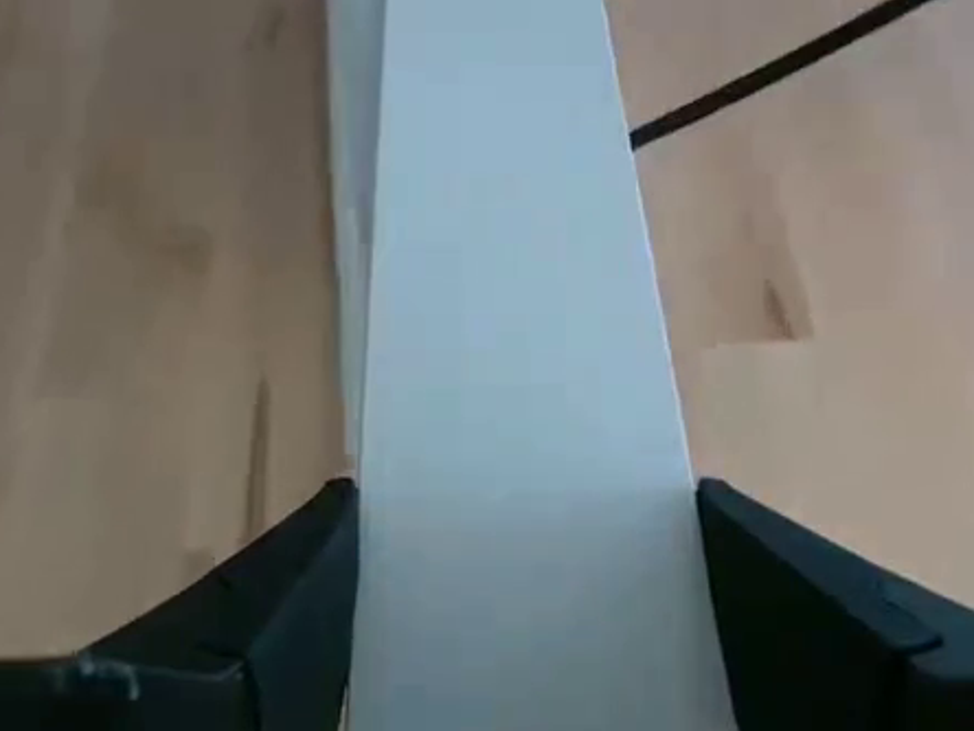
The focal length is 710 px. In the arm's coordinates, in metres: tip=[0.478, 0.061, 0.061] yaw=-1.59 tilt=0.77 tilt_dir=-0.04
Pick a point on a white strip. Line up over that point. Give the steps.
White strip: at (540, 670)
Going straight down, the gripper lands at: (531, 516)
Error right in the image ~ -0.001 m
Error up in the image ~ -0.022 m
Image right, in the arm's axes = (cos(yaw), sin(yaw)) = (cos(-1.59), sin(-1.59)) = (-0.019, -1.000)
Image up, in the arm's axes = (-sin(yaw), cos(yaw)) = (1.000, -0.019)
Move = error right * image right + error up * image up = -0.001 * (-0.019, -1.000) + (-0.022) * (1.000, -0.019) = (-0.022, 0.001) m
Goal = tip + move = (0.478, 0.061) + (-0.022, 0.001) = (0.456, 0.062) m
Distance to move = sqrt((-0.022)**2 + 0.001**2) = 0.022 m
Already lined up (within 0.02 m)? 0.022 >= 0.02, so no
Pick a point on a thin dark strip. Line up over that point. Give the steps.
Thin dark strip: at (667, 126)
Going straight down, the gripper lands at: (531, 516)
Error right in the image ~ 0.057 m
Error up in the image ~ 0.148 m
Image right, in the arm's axes = (cos(yaw), sin(yaw)) = (cos(-1.59), sin(-1.59)) = (-0.019, -1.000)
Image up, in the arm's axes = (-sin(yaw), cos(yaw)) = (1.000, -0.019)
Move = error right * image right + error up * image up = 0.057 * (-0.019, -1.000) + 0.148 * (1.000, -0.019) = (0.147, -0.060) m
Goal = tip + move = (0.478, 0.061) + (0.147, -0.060) = (0.625, 0.001) m
Distance to move = sqrt(0.147**2 + (-0.060)**2) = 0.159 m
Already lined up (within 0.02 m)? 0.159 >= 0.02, so no
